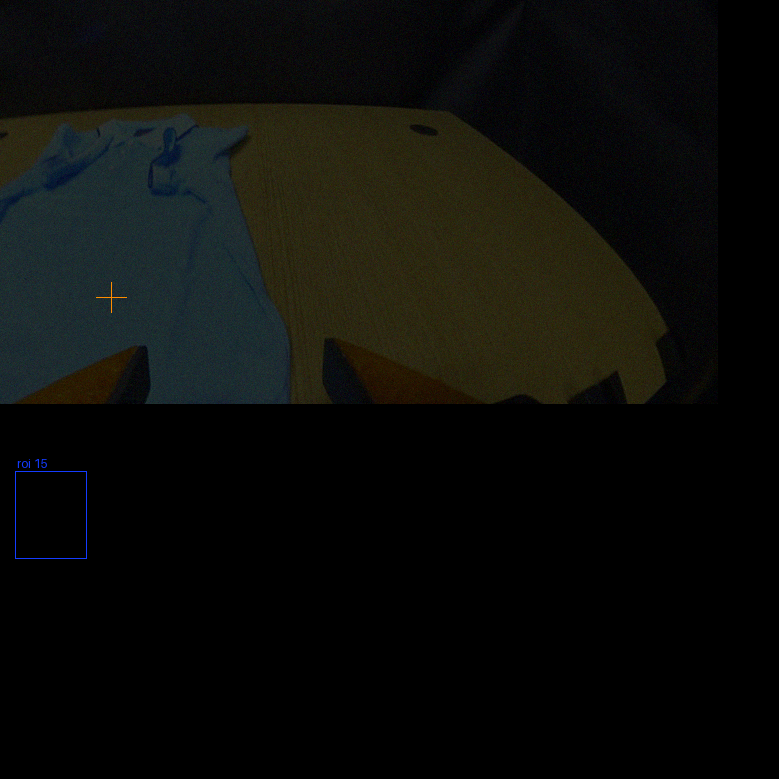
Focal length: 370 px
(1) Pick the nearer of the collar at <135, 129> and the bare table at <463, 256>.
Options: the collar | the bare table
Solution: the bare table
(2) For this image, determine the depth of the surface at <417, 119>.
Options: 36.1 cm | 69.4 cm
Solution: 69.4 cm
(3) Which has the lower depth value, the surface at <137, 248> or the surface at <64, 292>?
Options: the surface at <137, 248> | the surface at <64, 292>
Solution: the surface at <64, 292>
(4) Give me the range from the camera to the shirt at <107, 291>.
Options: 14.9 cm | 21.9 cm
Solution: 21.9 cm
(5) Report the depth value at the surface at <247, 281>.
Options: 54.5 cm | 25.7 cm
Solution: 25.7 cm
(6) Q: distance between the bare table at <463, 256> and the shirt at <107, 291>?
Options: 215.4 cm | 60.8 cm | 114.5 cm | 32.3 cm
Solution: 32.3 cm
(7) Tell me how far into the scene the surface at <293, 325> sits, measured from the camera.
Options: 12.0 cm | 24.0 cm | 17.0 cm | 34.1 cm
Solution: 24.0 cm
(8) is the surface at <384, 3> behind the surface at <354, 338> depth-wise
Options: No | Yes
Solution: Yes
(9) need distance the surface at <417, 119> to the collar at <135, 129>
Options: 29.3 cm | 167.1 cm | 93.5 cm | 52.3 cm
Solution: 52.3 cm
